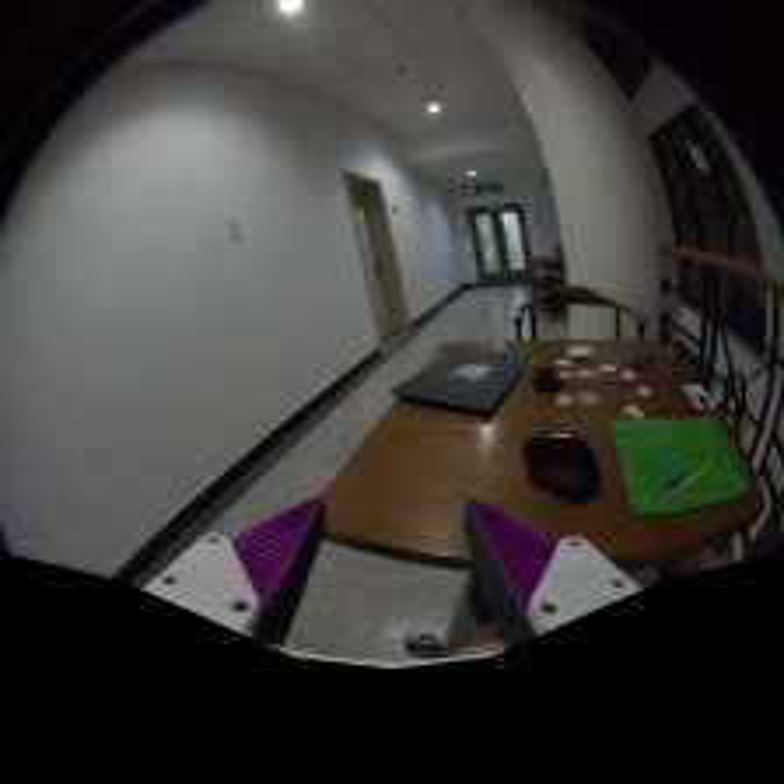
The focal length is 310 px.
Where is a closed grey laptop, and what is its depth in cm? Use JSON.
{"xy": [463, 386], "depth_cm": 61.0}
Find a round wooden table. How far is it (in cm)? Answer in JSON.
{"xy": [439, 491], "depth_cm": 37.2}
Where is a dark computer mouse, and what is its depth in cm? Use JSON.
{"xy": [561, 460], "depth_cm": 30.5}
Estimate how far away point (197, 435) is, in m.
1.41
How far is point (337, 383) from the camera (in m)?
2.62
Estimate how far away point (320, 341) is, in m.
2.40
